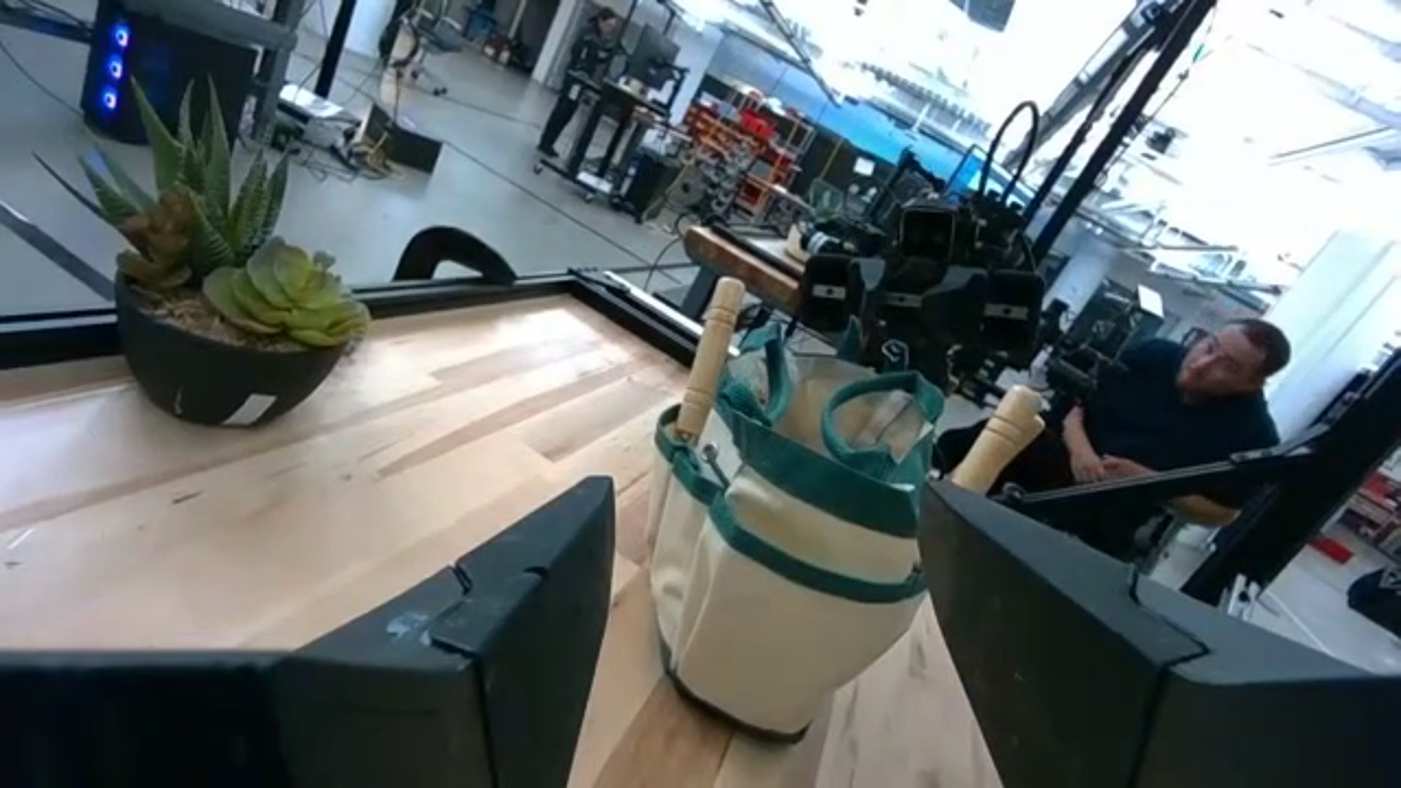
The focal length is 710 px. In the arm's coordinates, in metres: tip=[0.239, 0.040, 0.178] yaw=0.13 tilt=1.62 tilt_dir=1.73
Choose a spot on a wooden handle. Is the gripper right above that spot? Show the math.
Wooden handle: pixel (712, 353)
Going straight down, the gripper lands: below the image
Error right in the image ≈ 0.011 m
Error up in the image ≈ 0.278 m
Image right, in the arm's axes = (cos(yaw), sin(yaw)) = (cos(0.13), sin(0.13)) = (0.992, 0.130)
Image up, in the arm's axes = (-sin(yaw), cos(yaw)) = (-0.130, 0.992)
Move = error right · image right + error up · image up = 0.011 · (0.992, 0.130) + 0.278 · (-0.130, 0.992) = (-0.025, 0.277) m
New position = tip + move = (0.239, 0.040) + (-0.025, 0.277) = (0.214, 0.317) m
Length of the move = √((-0.025)² + 0.277²) = 0.278 m
Lined up (within 0.02 m)? 0.278 ≥ 0.02, so no
